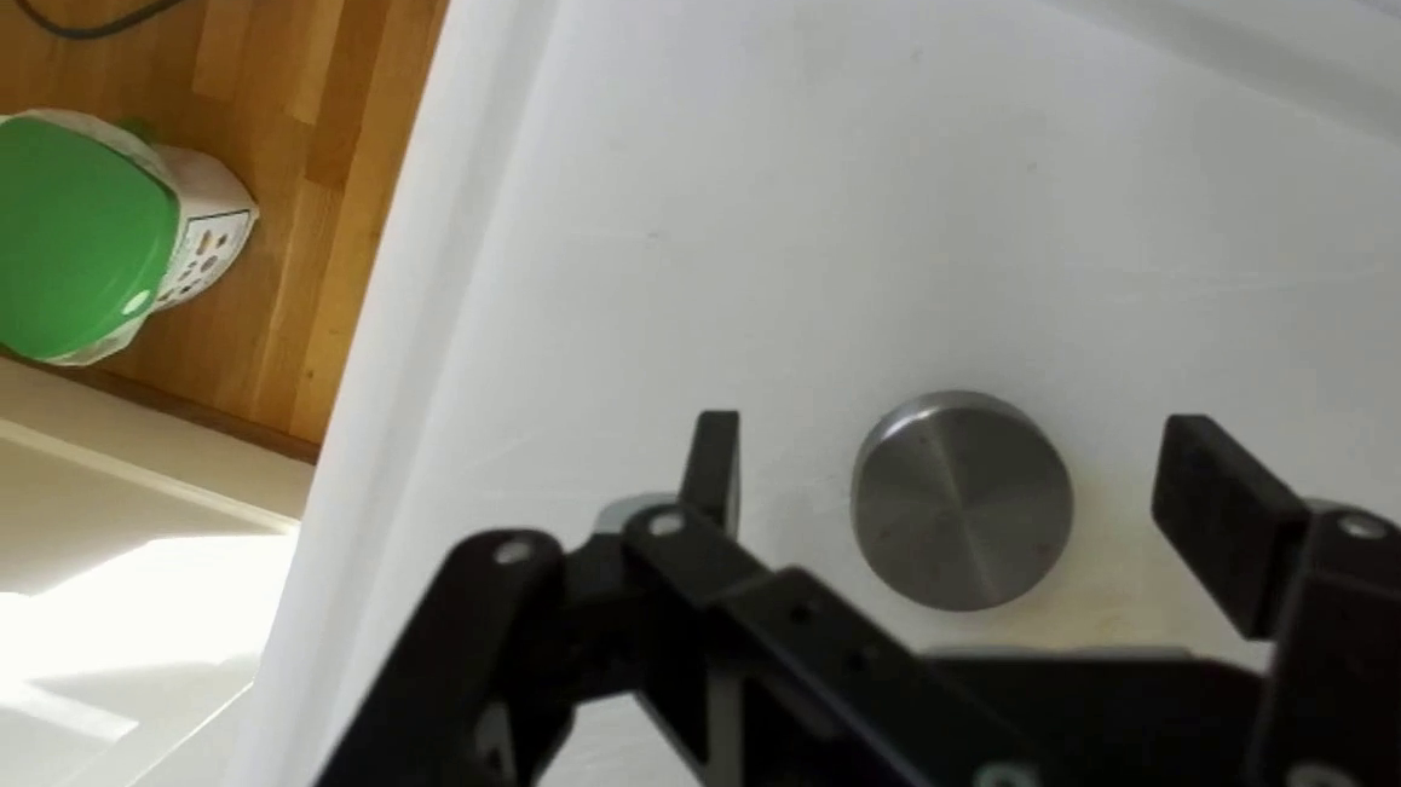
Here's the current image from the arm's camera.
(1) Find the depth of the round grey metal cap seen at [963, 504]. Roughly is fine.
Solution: Approximately 7 in.
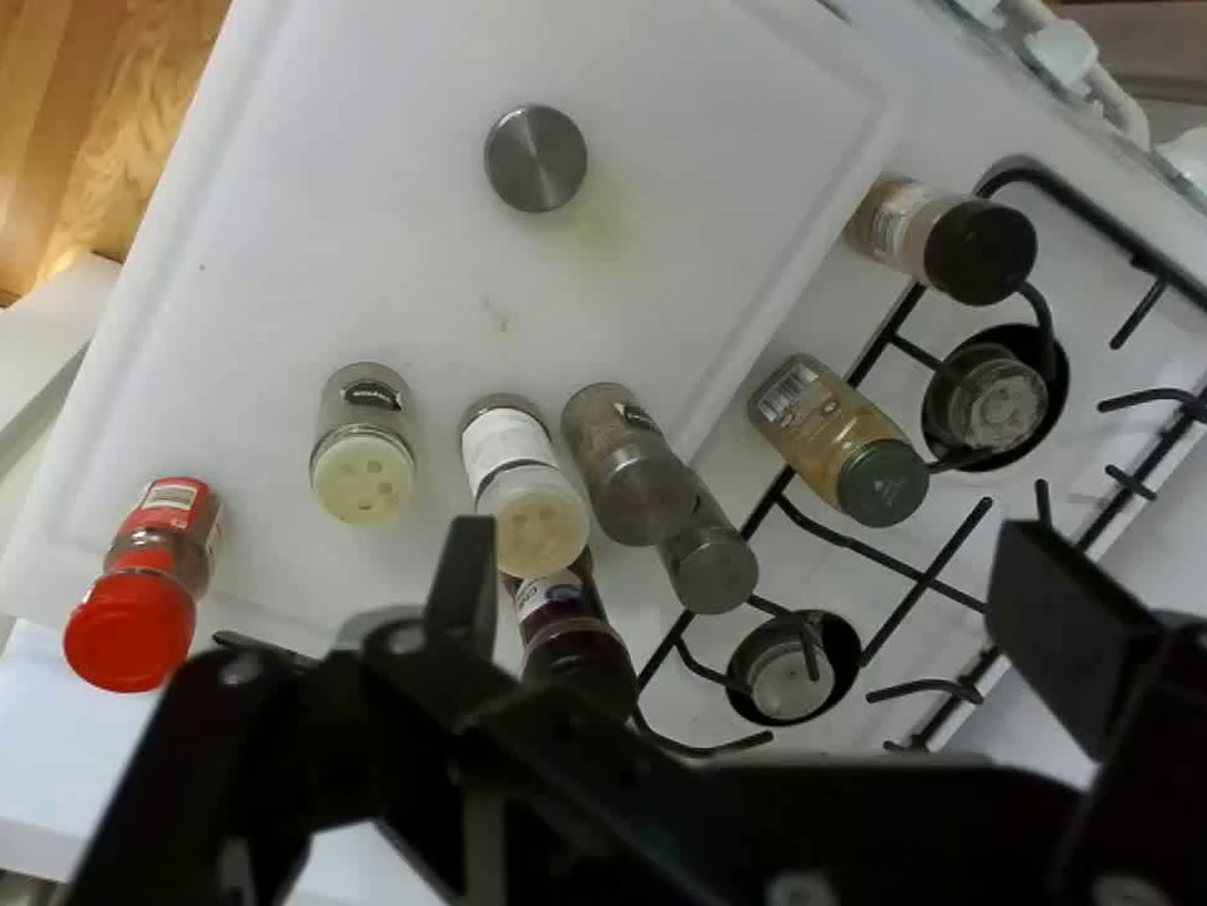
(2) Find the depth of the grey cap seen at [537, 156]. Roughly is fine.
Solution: Approximately 16 in.
